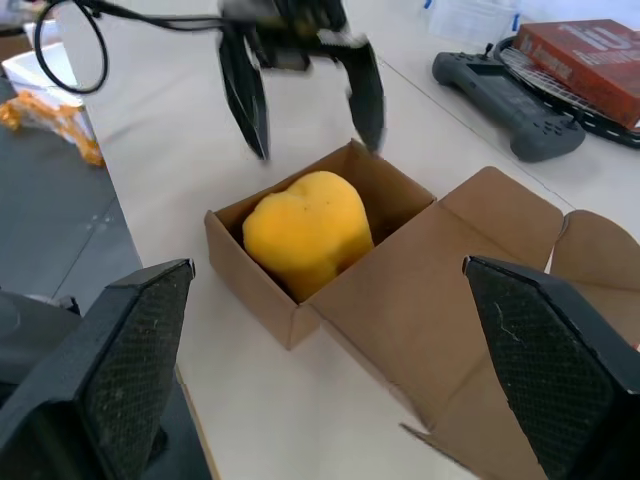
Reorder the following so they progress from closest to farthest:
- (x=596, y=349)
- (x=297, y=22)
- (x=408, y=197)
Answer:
1. (x=596, y=349)
2. (x=297, y=22)
3. (x=408, y=197)

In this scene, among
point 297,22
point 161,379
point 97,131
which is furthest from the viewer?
point 97,131

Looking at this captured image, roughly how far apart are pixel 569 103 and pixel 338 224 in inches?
16.98

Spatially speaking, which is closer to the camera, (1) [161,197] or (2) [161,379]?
(2) [161,379]

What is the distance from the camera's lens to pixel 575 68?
1.727ft

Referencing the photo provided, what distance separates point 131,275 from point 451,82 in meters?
0.538

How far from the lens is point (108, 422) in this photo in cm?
6.0

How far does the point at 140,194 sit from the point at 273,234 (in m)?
0.169

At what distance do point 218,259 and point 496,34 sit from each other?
626 mm

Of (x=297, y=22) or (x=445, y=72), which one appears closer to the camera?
(x=297, y=22)

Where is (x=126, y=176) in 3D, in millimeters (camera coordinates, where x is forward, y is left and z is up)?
(362, 170, 59)

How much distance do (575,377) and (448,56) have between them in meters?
0.547

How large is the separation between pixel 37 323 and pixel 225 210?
284 millimetres

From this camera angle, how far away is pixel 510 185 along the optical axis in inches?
10.68

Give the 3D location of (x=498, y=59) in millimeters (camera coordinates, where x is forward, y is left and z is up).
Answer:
(573, -274, 266)

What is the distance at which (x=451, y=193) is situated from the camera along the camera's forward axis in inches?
10.70

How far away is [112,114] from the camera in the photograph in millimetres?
422

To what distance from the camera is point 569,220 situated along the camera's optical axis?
0.830 ft

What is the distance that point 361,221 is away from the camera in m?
0.268

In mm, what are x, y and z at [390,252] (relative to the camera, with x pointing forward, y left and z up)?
(237, -47, -7)

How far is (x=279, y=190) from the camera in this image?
11.04 inches

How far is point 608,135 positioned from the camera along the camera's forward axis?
484mm

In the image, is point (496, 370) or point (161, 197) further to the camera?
point (161, 197)
